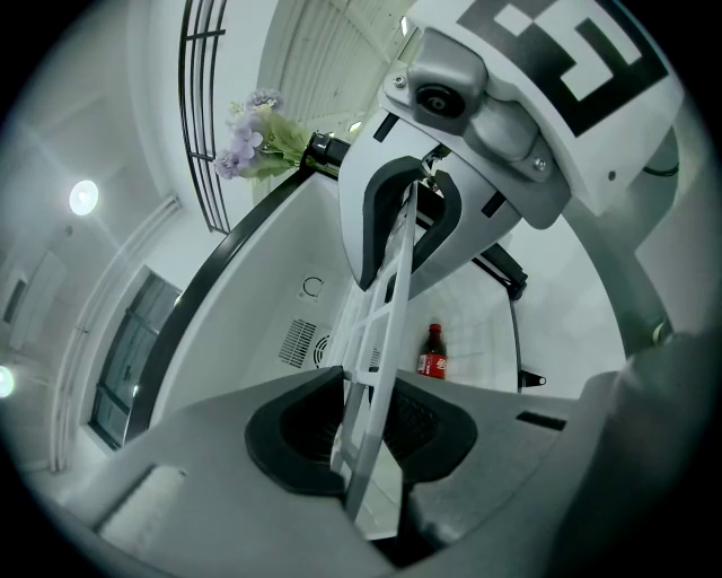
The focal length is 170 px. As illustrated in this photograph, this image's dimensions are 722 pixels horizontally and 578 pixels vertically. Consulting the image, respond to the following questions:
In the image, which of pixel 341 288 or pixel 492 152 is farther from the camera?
pixel 341 288

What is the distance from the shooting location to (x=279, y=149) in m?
0.169

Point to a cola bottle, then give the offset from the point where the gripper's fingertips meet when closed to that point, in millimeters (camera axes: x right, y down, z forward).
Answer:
[433,352], offset (158, 94, 242)

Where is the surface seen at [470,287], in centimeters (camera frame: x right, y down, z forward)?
(22.7, 0.0, 31.3)

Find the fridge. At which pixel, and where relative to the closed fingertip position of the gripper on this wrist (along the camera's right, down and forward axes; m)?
(270,270), offset (-0.123, -0.075, 0.093)

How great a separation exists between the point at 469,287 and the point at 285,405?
0.366m

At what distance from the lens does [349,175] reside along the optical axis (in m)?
0.087

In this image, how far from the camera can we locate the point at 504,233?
0.223 feet

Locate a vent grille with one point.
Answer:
(299,341)

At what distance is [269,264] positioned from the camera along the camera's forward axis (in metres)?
0.192

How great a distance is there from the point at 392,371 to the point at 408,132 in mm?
116

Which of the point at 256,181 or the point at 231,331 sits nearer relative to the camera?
the point at 231,331

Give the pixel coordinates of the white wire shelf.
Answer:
[381,327]

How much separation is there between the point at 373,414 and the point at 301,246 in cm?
28.9

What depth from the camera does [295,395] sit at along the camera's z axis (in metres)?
0.061

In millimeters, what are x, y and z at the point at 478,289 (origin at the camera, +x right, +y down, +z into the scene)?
(244, 5, 309)

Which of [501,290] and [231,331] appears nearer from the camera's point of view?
[231,331]

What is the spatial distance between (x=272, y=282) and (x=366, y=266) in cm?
18.1

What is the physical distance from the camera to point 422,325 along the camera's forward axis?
16.43 inches

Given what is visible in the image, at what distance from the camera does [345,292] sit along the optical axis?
389 mm

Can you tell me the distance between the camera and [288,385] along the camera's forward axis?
0.071 m
